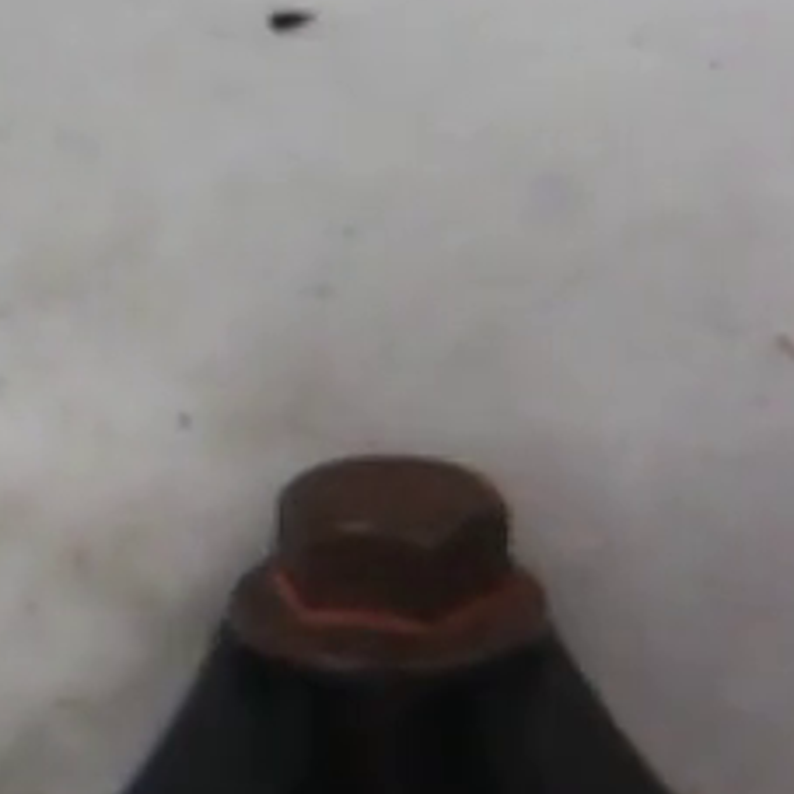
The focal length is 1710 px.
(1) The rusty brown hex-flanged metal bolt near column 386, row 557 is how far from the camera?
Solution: 0.105 meters
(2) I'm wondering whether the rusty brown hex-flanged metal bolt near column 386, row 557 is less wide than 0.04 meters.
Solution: yes
